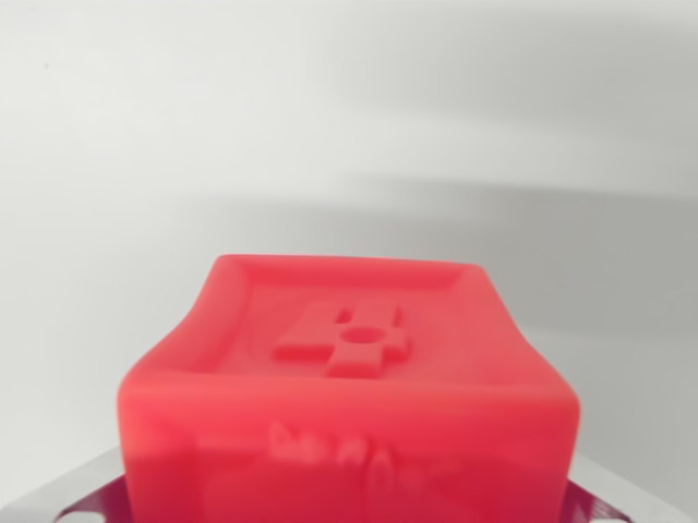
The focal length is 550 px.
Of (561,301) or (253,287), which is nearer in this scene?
(253,287)

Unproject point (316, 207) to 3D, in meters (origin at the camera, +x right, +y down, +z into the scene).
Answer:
(-0.016, -0.022, 0.218)

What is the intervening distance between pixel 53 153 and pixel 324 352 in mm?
180

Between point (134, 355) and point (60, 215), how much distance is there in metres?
0.065

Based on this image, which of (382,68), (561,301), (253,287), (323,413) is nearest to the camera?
(323,413)

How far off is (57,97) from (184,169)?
0.052m

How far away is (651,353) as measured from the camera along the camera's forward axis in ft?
0.770

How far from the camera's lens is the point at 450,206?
217mm

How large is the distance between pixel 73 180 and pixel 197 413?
7.03 inches

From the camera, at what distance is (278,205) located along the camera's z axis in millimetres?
218

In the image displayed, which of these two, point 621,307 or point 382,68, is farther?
point 621,307

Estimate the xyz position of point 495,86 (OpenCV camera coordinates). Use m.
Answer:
(0.051, -0.065, 0.205)

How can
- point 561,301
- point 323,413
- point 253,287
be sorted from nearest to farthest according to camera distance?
1. point 323,413
2. point 253,287
3. point 561,301

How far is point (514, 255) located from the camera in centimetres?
22.3

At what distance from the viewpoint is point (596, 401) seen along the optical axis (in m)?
0.241

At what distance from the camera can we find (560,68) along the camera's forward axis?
20.3 cm

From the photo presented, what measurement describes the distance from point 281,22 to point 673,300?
0.619 feet

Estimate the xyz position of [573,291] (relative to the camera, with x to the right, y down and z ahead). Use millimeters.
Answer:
(88, 12, 227)

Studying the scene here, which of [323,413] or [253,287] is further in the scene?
[253,287]

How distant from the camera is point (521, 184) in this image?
215mm

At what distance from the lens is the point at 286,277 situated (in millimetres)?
106

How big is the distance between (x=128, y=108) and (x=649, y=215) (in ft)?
0.669

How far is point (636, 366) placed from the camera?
23.7 centimetres
